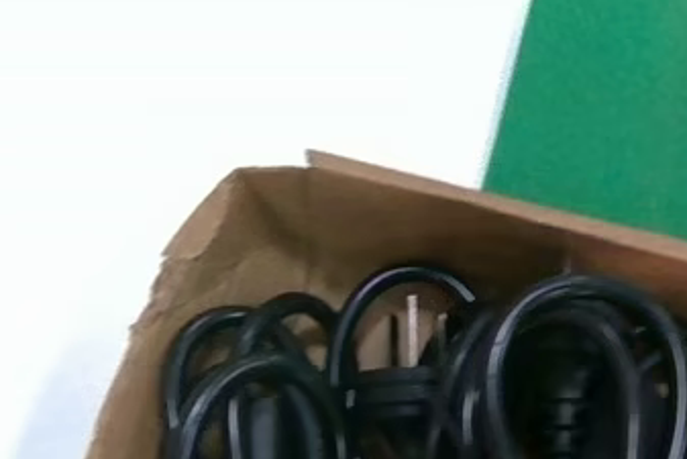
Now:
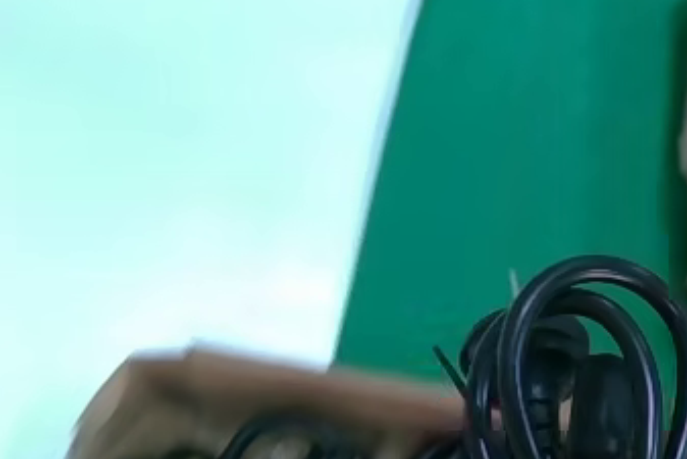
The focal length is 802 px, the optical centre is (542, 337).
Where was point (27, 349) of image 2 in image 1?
[112, 178]
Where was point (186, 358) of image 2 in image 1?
[303, 175]
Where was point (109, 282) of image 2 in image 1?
[209, 105]
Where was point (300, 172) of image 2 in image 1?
out of view
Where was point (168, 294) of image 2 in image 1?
[278, 124]
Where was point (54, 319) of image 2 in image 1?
[144, 144]
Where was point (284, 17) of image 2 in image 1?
out of view
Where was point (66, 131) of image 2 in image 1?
out of view
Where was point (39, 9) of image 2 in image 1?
out of view
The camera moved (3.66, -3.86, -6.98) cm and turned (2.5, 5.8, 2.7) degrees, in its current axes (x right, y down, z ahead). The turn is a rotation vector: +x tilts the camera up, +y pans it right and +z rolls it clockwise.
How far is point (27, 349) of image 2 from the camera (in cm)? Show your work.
Match in image 1: (112, 178)
Lens distortion: too large to triangulate
Estimated depth ≈ 31.6 cm
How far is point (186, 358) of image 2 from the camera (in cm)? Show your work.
Match in image 1: (303, 175)
Lens distortion: small
Without the rotation = (303, 175) rotated by (-2.5, -5.8, -2.7) degrees = (207, 220)
Shift in y = 220 - 358 = -138 px
Pixels from centre = 220 - 337 = -117 px
Depth = (focal length · move down - pixels from centre · move ahead) / shift = (802 · (-3.86) - (-117) · (-6.98)) / (-138) = (-3095.72 - 816.66) / (-138) = -3912.38 / (-138) = 28.4 cm
